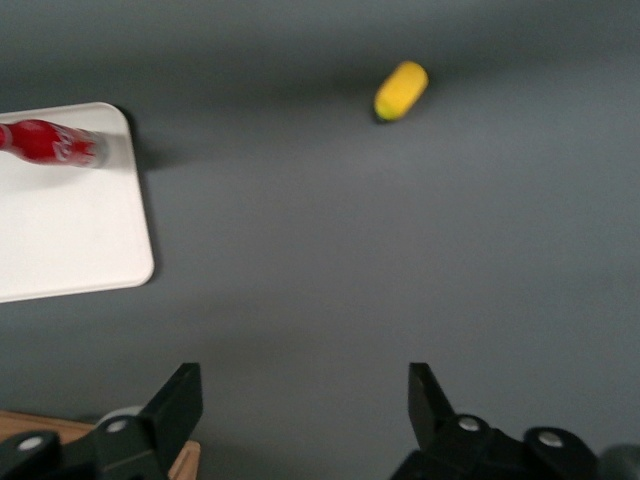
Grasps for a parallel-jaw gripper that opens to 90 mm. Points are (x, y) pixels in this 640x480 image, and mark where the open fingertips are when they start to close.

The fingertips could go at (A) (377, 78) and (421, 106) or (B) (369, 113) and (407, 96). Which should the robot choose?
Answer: A

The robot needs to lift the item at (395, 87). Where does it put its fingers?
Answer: [[380, 78], [415, 109]]

